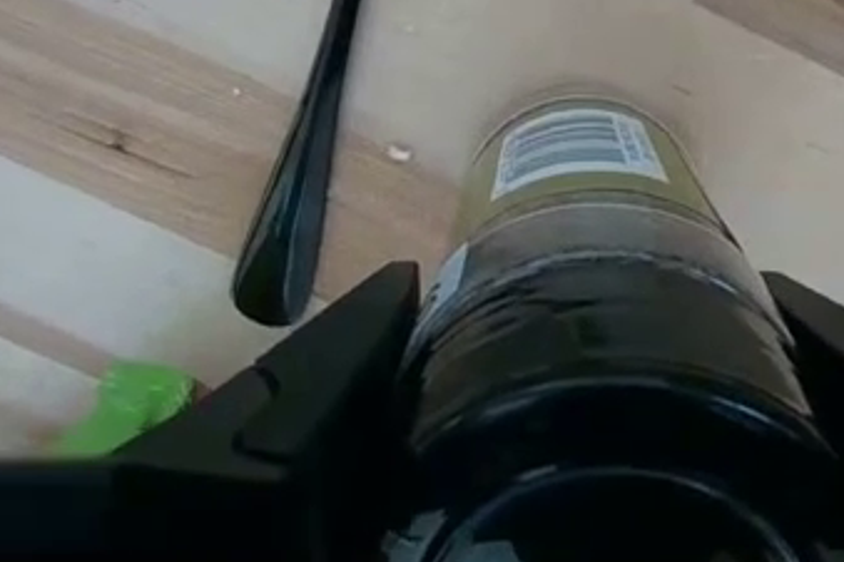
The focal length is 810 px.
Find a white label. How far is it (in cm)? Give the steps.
Pixel: (578, 140)
Edge pixels: (501, 158), (650, 141)
Apparent size = sqrt((650 - 501)^2 + (158 - 141)^2) = 150 px
True size: about 2.3 cm
Distance = focal length * true size / apparent size = 810 * 2.3 / 150 = 12.4 cm
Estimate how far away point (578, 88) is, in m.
0.158
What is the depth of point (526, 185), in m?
0.105
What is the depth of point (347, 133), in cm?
16.4
